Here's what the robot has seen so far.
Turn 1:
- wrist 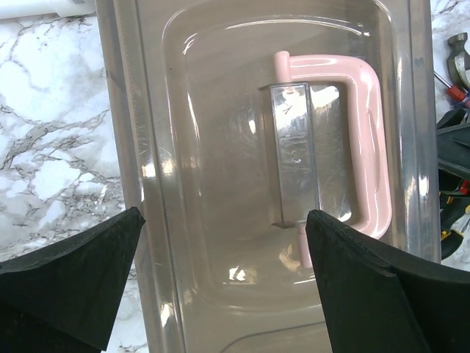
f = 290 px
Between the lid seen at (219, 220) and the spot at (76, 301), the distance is nine centimetres.
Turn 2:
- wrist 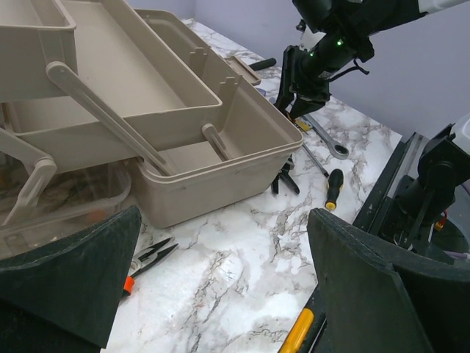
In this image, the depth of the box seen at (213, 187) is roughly thirty-three centimetres.
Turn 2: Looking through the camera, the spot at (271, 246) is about thirty-eight centimetres away.
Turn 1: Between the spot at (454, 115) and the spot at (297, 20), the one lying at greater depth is the spot at (454, 115).
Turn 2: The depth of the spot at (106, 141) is twenty-three centimetres.
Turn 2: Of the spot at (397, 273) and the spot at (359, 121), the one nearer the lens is the spot at (397, 273).
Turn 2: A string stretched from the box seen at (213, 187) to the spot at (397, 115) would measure sixty centimetres.
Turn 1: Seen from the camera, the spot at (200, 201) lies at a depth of sixteen centimetres.
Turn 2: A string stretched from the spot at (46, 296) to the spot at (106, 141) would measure seventeen centimetres.
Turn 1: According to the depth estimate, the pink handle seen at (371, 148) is seventeen centimetres from the camera.
